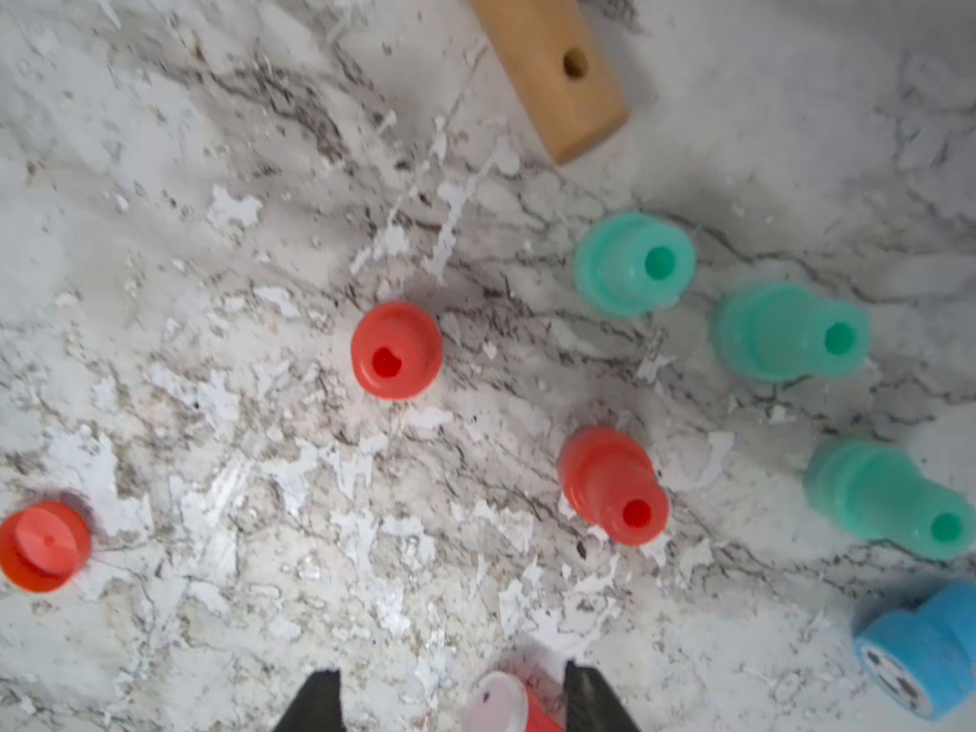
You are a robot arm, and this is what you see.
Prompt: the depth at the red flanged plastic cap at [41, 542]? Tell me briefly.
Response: 182 millimetres from the camera.

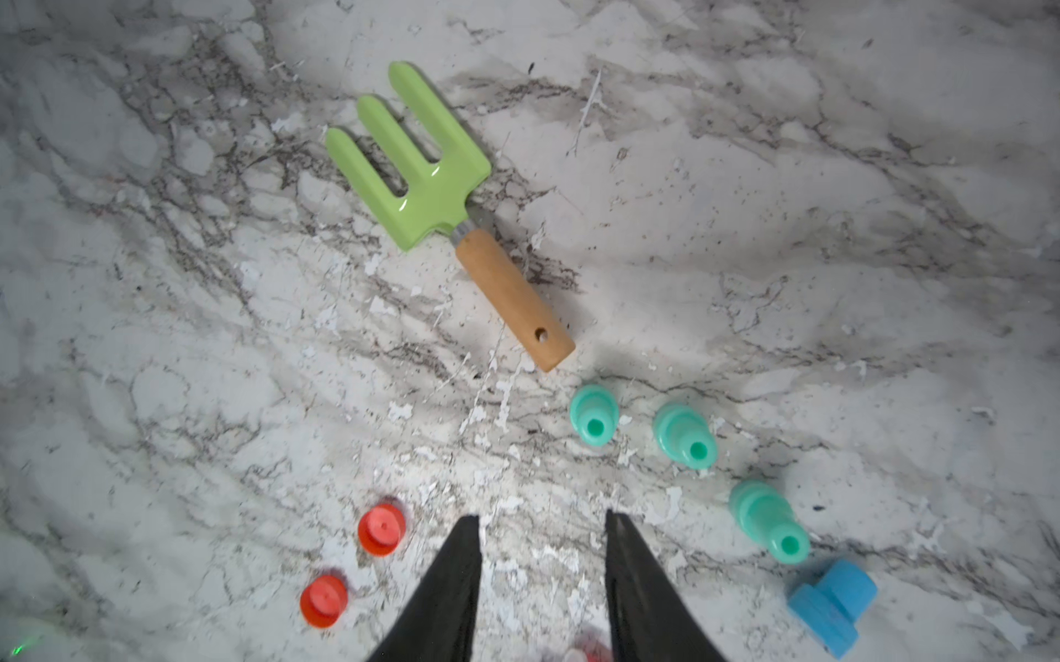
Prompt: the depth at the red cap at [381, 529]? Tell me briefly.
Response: 223 millimetres from the camera.

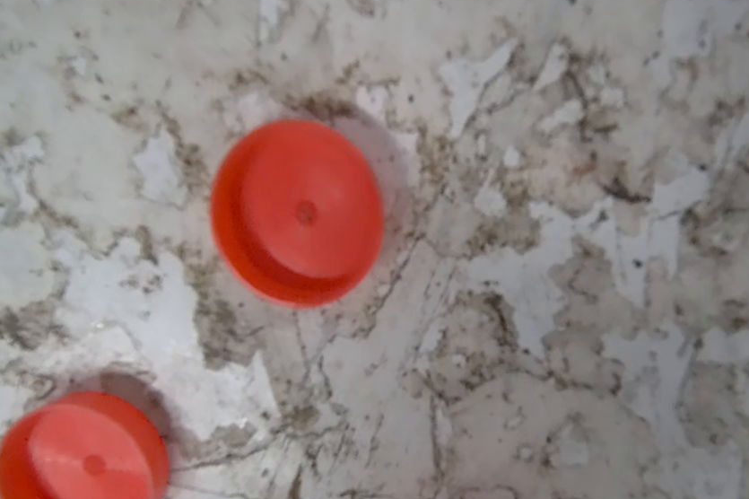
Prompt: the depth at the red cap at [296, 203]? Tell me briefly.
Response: 97 millimetres from the camera.

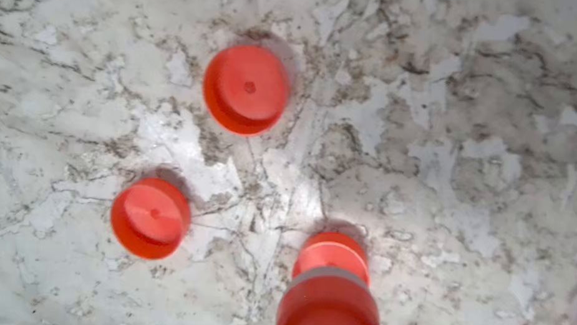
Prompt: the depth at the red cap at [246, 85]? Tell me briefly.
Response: 135 millimetres from the camera.

